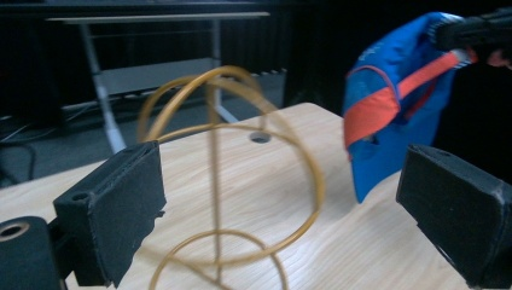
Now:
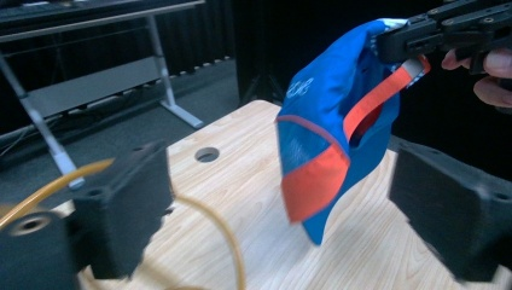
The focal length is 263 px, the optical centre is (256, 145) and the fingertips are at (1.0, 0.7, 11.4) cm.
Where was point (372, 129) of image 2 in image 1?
[422, 111]
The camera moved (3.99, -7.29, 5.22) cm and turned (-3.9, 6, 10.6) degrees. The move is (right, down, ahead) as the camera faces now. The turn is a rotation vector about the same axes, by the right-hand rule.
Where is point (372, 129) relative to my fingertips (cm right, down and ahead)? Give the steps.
Same point in image 1: (422, 111)
Lens distortion: small
Corrected for the turn = (422, 111) rotated by (3.9, -6, -10.6) degrees = (378, 69)
Disparity in y = 69 − 129 = -60 px
Pixels from centre = 69 − 145 = -76 px
Depth = (focal length × move down − pixels from centre × move ahead) ÷ disparity = (263 × (-7.29) − (-76) × 5.22) ÷ (-60) = (-1917.27 − (-396.72)) ÷ (-60) = -1520.55 ÷ (-60) = 25.3 cm
Right of the camera = (x − centre x) × depth ÷ focal length = (372 − 256) × 25.3 ÷ 263 = 11.2 cm
Down from the camera = (y − centre y) × depth ÷ focal length = (129 − 145) × 25.3 ÷ 263 = -1.5 cm
From the fingertips = (right, down, depth) − fingertips = (11.2, -1.5, 25.3) − (1.0, 0.7, 11.4) = (10.2, -2.2, 13.9) cm
If I closed now, would that point be between the fingertips? no
